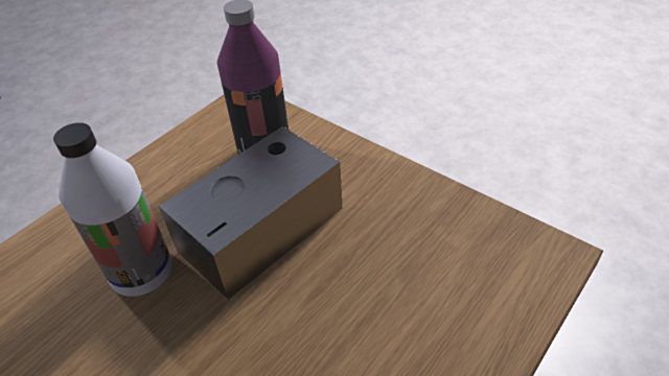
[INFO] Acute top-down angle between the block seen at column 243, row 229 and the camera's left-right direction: 46°
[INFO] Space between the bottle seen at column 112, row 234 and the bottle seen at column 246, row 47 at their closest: 14.5 centimeters
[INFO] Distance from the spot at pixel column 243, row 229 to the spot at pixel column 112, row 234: 11.6 centimeters
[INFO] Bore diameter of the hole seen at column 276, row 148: 2.1 centimeters
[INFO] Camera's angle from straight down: 44°
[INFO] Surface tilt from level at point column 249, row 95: 90°
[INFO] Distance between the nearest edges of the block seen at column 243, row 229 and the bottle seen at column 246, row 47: 1.4 centimeters
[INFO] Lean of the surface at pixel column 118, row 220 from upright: 0°
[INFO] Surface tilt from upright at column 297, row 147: 90°
